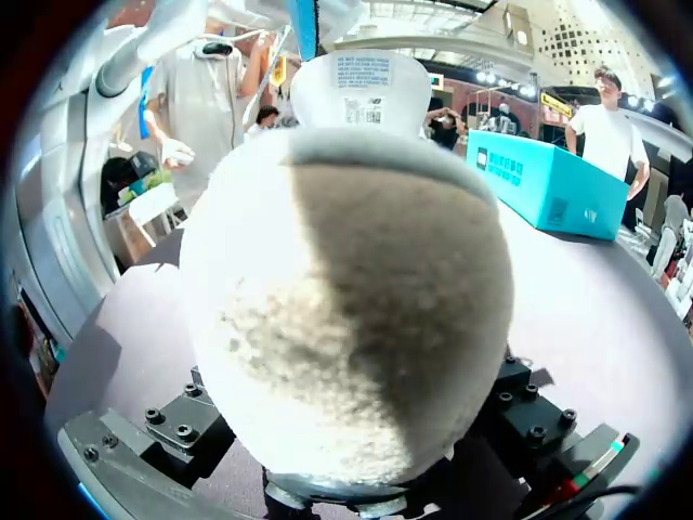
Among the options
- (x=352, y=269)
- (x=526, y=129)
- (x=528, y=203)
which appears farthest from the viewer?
(x=526, y=129)

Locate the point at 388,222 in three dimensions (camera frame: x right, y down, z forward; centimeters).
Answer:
(0.5, -0.8, 4.1)

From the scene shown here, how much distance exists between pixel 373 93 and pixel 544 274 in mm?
240

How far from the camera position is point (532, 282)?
18.4 centimetres

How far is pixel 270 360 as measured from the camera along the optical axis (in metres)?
0.040

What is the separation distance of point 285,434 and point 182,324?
16.9 centimetres

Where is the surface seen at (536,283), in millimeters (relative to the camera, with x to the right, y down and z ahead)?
(177, 17, 182)

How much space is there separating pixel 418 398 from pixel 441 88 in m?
7.187

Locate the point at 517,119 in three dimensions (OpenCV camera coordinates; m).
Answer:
(3.422, -3.237, 3.373)

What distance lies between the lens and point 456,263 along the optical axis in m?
0.043

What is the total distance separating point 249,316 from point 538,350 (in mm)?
178

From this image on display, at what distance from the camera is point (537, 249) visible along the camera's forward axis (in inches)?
9.35

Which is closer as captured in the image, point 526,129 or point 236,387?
point 236,387

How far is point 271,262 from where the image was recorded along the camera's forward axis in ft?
0.131

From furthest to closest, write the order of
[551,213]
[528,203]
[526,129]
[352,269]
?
[526,129], [528,203], [551,213], [352,269]

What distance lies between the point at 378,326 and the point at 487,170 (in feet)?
1.780

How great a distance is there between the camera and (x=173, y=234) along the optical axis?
0.303m

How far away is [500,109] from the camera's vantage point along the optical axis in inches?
121.62

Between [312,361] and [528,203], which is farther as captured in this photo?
[528,203]

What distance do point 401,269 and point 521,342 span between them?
15.0cm

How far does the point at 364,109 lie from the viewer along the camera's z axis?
122mm

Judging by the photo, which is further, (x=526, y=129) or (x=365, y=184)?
(x=526, y=129)

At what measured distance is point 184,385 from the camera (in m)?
0.101
